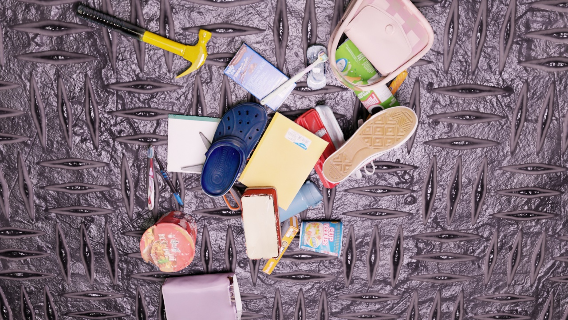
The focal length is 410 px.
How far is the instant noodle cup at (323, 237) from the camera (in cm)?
107.6
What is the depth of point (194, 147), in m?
1.028
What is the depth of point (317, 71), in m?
0.951
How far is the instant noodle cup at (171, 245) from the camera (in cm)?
106.0
